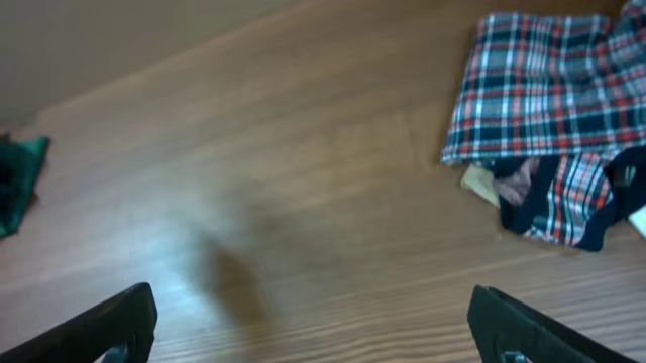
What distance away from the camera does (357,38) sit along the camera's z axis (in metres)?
0.52

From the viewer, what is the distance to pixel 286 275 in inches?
15.94

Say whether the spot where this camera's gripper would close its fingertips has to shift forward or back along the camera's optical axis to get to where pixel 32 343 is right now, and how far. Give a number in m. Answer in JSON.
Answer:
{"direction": "back", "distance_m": 0.035}

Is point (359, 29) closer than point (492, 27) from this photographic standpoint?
No

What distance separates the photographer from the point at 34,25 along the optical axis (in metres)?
0.53

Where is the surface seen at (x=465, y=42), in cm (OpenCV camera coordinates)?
(20.5, -19.3, 45.5)

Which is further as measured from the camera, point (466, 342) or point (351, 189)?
point (351, 189)

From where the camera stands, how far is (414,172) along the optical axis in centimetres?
40.7

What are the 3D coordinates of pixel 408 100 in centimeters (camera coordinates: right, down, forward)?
(12.2, -11.0, 44.8)

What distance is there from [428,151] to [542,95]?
13.6 cm

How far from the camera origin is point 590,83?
1.153 feet

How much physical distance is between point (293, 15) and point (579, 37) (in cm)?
42.4

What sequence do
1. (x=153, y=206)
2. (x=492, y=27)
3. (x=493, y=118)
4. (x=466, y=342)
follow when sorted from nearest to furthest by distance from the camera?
(x=466, y=342)
(x=493, y=118)
(x=492, y=27)
(x=153, y=206)

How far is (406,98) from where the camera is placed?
450mm

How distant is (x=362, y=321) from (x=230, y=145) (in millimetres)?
316

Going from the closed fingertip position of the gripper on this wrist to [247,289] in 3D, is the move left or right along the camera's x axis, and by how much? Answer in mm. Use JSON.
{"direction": "left", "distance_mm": 90}

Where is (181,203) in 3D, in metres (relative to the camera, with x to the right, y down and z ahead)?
(-0.209, 0.034, 0.494)

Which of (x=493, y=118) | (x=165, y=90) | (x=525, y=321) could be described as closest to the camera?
(x=525, y=321)

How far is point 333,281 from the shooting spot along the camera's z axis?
386mm

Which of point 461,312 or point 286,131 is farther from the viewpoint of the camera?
point 286,131

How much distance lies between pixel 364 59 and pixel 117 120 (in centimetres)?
46.7

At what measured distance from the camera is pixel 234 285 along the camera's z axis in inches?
16.50

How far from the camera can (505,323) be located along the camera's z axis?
7.8 cm

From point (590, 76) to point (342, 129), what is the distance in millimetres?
291

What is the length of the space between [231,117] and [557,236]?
459 mm

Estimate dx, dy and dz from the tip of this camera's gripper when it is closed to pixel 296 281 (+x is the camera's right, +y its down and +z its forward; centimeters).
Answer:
(-2.8, 8.8, 30.4)

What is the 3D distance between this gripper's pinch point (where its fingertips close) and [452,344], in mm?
300
